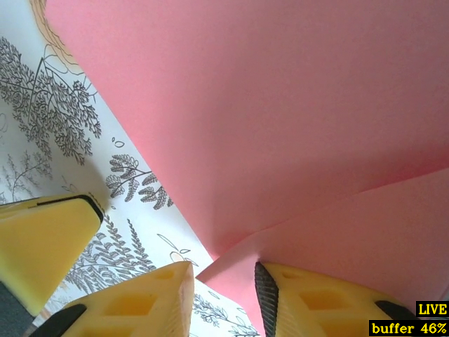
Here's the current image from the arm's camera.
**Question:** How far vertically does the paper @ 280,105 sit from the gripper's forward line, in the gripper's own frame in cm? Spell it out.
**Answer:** six centimetres up

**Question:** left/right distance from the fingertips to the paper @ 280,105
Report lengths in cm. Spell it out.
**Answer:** one centimetre to the right

